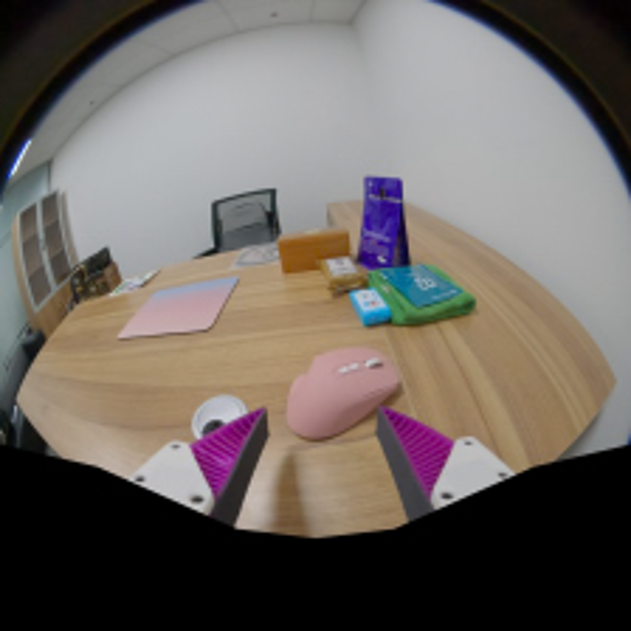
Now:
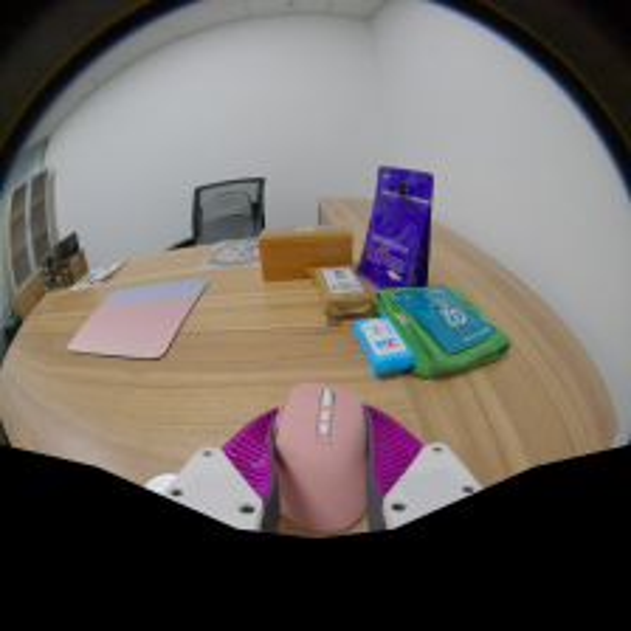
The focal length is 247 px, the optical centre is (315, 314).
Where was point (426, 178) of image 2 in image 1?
[397, 183]
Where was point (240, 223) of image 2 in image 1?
[258, 231]
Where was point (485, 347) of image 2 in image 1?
[451, 303]
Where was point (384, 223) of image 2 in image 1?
[372, 221]
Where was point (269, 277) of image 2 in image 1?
[287, 270]
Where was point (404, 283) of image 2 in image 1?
[389, 264]
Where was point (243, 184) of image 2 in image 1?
[257, 195]
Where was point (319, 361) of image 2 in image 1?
[325, 320]
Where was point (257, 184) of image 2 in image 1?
[270, 195]
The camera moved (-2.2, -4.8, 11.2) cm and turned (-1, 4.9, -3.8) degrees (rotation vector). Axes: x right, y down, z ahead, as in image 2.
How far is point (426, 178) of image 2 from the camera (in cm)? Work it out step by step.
In image 1: (397, 183)
Lens distortion: too large to triangulate
Depth ≈ 26.7 cm
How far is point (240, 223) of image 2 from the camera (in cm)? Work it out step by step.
In image 1: (258, 231)
Lens distortion: too large to triangulate
Depth ≈ 109.7 cm
